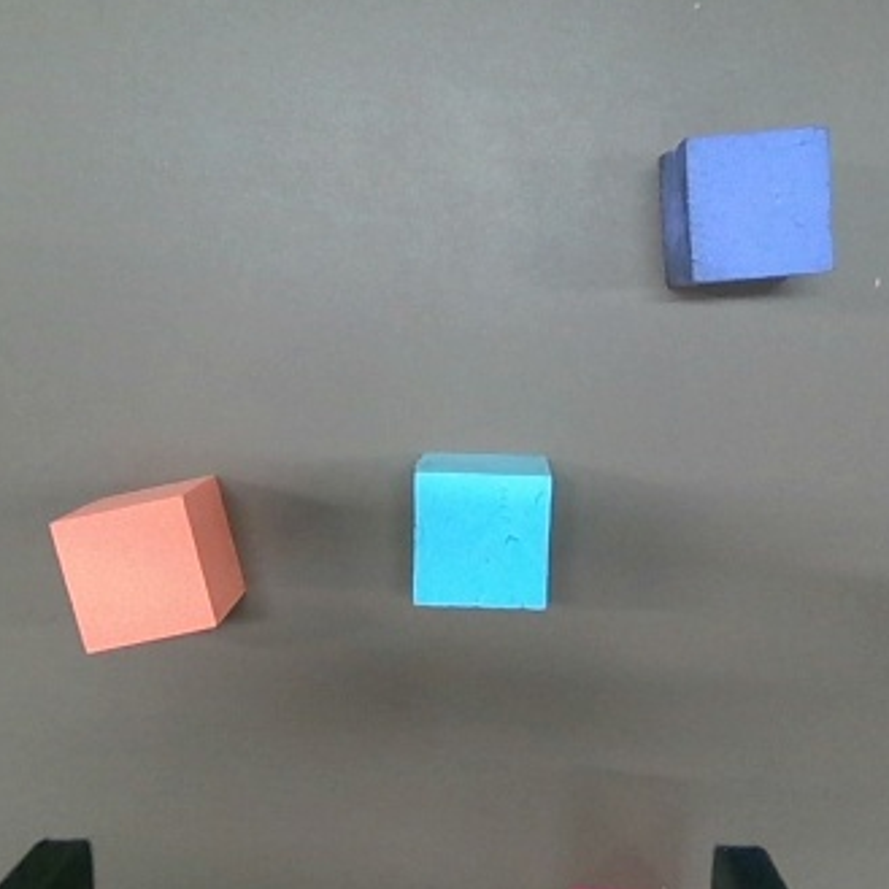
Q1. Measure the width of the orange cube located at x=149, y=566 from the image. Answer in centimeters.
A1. Maybe 7.7 centimeters.

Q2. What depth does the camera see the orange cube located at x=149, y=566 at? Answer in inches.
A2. Close to 17.6 inches.

